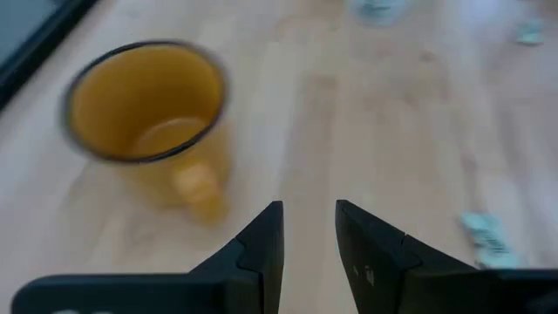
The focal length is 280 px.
forward gap from the jaw tips along the gripper's pointing direction to the amber mug at (x=143, y=104)	6.3 inches
in-plane offset from the gripper's centerline to the amber mug at (x=143, y=104)	left by 5.3 inches, up by 0.6 inches
